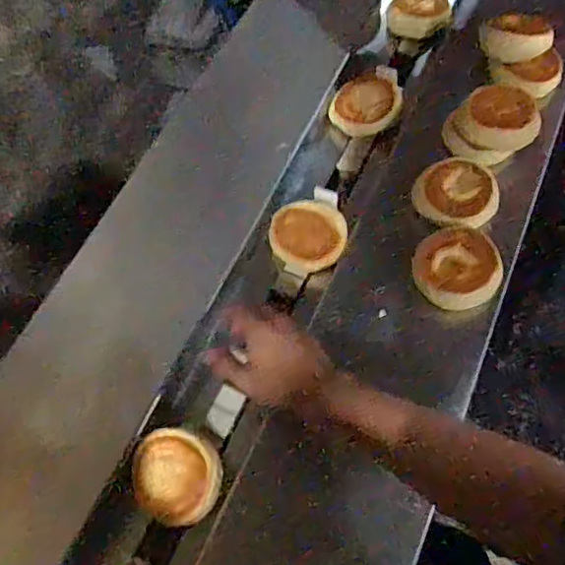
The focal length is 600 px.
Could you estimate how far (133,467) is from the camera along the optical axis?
552mm

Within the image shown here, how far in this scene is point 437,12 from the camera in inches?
31.85

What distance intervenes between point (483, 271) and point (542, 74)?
1.040 feet

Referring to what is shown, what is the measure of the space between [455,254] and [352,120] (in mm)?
264

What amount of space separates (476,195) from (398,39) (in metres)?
0.338

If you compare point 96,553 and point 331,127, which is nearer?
point 96,553

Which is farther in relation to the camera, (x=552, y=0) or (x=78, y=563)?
(x=552, y=0)

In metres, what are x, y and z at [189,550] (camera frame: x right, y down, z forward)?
(-0.082, 0.236, 0.526)

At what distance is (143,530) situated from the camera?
1.765 ft

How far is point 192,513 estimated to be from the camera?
0.528m

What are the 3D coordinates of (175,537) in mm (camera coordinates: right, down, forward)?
(-96, 230, 539)

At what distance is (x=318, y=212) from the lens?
0.649m

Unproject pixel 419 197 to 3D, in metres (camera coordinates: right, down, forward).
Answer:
(0.148, -0.092, 0.642)

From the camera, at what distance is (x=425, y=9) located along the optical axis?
32.31 inches

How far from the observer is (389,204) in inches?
26.33

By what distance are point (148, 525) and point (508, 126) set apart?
542mm

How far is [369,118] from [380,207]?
14.1 cm

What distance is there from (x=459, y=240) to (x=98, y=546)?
1.431ft

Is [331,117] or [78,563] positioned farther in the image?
[331,117]

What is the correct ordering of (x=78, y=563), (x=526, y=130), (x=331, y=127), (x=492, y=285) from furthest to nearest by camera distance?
(x=331, y=127) → (x=526, y=130) → (x=492, y=285) → (x=78, y=563)

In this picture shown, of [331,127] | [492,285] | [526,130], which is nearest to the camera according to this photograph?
[492,285]

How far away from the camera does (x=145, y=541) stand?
1.758 feet

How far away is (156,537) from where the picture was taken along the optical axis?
53.8cm
